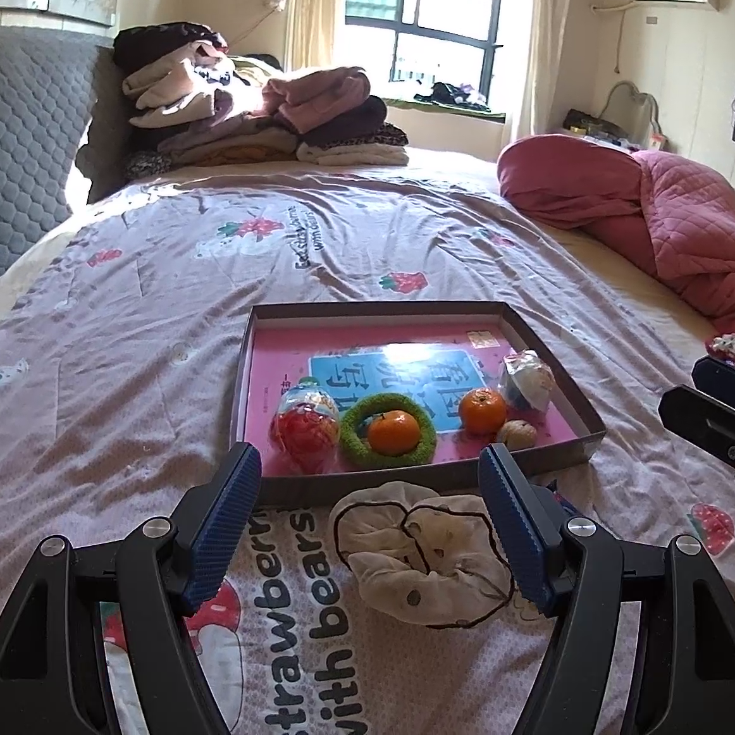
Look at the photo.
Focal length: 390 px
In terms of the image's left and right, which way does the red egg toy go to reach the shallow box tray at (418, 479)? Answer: right
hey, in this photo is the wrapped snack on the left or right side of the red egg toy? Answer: right
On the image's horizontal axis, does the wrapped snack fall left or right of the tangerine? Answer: right
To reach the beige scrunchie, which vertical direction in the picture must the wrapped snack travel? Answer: down
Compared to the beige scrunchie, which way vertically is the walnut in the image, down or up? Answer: up
